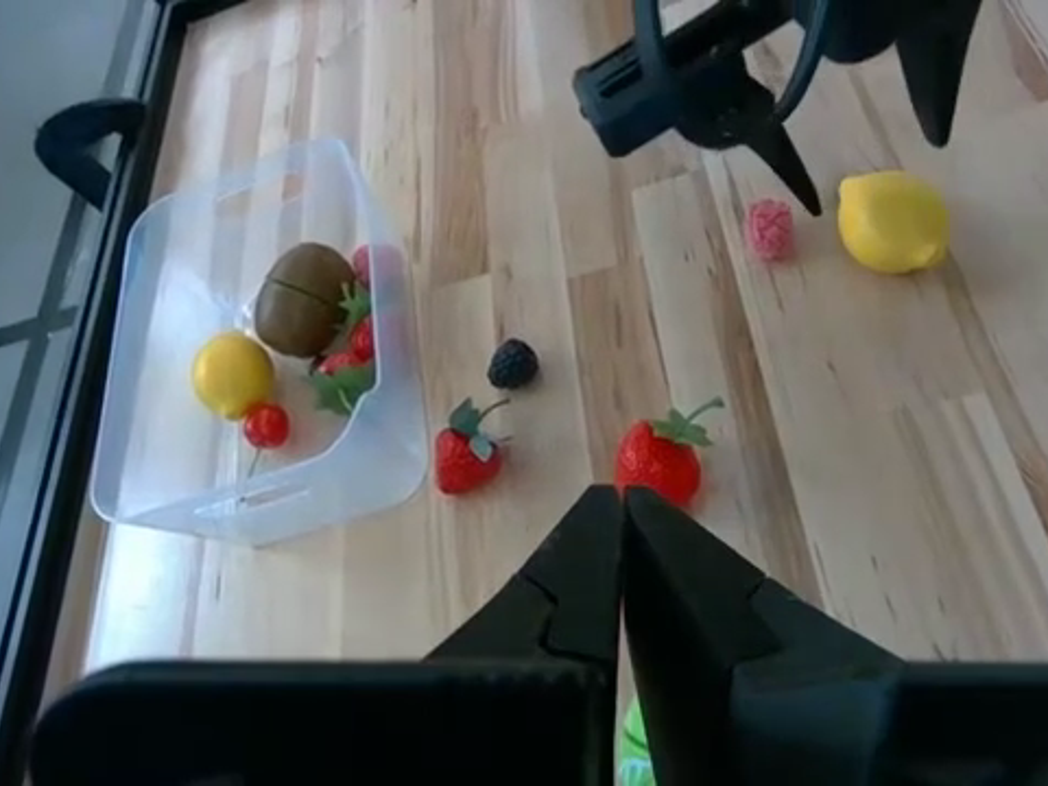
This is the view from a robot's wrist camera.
(1) Would pushing the blackberry to the right, as seen from the camera, move it toward the kiwi?
Solution: No
(2) If a spotlight crossed the photo starting at the right edge, would it light the kiwi after or before lighting the centre?
Solution: After
(3) Suppose the robot picks up the blackberry, then the lemon. Which way does its hand move between the picks, left or right?
Solution: Left
(4) If I flick the lemon sideways toward whichever left-or-right border of the image is farthest, does it go right or left?
Solution: Right
